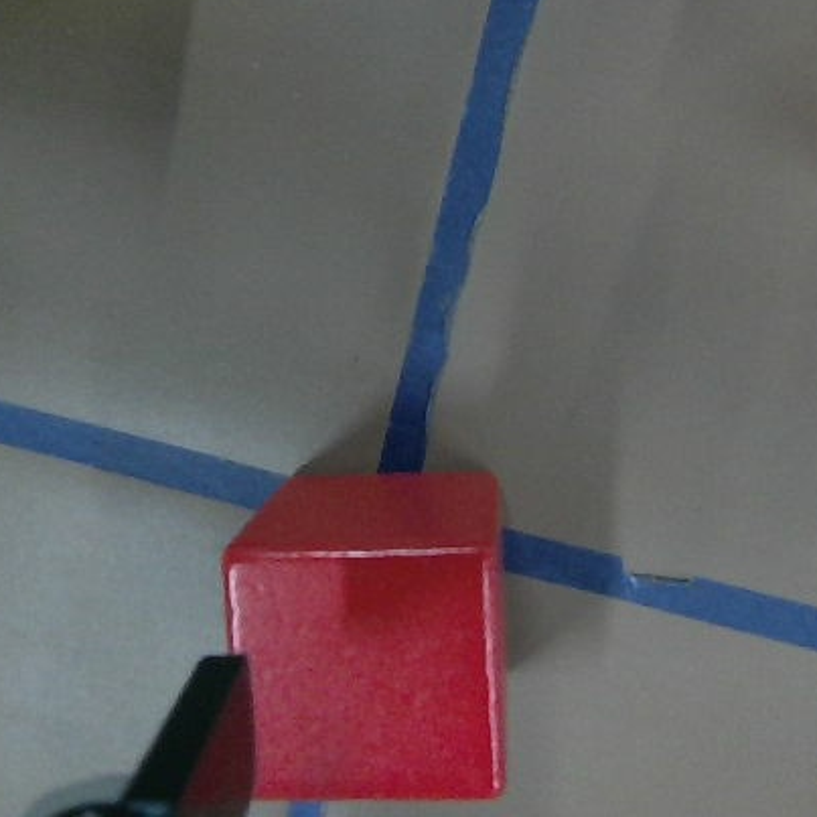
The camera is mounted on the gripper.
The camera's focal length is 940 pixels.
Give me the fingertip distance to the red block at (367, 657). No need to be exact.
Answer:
Something like 3 centimeters.
